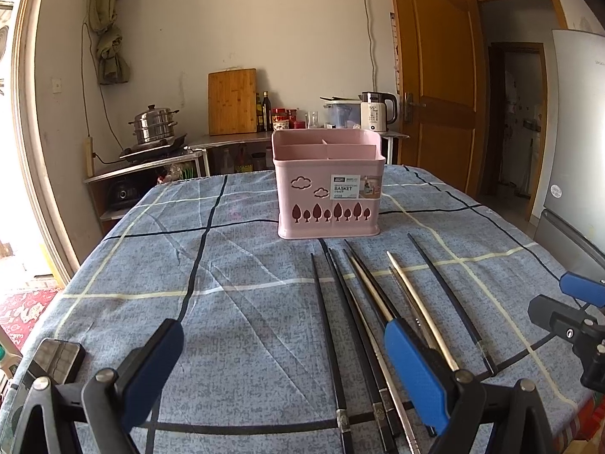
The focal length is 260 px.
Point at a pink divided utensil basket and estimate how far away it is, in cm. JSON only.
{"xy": [328, 187], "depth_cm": 32.6}
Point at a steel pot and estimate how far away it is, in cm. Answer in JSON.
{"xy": [153, 125], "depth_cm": 119.8}
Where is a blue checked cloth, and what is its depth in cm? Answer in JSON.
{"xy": [223, 295], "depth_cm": 26.2}
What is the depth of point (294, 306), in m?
0.245
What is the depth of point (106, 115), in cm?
124.6
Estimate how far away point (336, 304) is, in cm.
24.6
